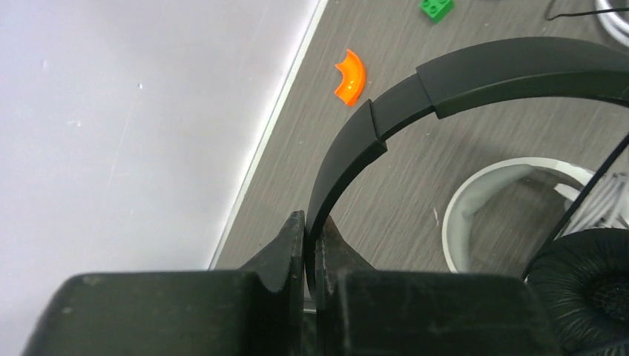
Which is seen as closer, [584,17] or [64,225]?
[584,17]

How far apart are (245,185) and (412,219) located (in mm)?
331

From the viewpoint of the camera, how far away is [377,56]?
0.493 meters

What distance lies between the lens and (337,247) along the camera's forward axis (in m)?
0.097

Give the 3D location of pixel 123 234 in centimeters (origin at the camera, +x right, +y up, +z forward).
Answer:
(-30.5, -8.7, 50.9)

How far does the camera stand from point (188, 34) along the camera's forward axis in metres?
0.442

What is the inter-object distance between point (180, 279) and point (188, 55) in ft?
1.611

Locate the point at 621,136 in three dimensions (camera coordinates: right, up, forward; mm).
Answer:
(321, 45, 331)

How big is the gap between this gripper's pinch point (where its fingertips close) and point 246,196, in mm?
495

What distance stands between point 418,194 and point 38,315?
0.581 meters

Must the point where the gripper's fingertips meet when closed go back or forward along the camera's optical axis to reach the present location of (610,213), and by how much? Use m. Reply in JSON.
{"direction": "forward", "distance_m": 0.114}

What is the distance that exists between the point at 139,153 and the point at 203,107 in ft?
0.389

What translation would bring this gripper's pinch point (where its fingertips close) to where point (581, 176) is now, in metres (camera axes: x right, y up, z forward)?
(0.251, 0.021, 0.146)

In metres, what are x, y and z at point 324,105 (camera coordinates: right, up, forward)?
(0.017, 0.125, 0.541)

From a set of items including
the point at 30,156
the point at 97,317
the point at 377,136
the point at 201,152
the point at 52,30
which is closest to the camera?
the point at 97,317

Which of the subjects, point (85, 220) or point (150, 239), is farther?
point (150, 239)

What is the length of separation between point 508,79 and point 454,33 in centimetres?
41.8

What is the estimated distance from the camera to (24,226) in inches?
15.90

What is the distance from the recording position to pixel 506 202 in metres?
0.384

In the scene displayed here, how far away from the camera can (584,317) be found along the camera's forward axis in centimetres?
14.1

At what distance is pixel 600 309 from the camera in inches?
5.49

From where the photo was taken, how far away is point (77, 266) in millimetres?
477

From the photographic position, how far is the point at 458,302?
0.032 metres

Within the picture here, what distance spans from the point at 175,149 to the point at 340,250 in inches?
18.76

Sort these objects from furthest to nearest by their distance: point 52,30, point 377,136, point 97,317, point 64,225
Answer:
point 64,225
point 52,30
point 377,136
point 97,317

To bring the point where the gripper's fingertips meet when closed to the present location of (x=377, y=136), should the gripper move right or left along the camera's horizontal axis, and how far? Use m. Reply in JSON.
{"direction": "right", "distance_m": 0.020}

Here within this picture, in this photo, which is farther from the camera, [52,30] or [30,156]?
[30,156]
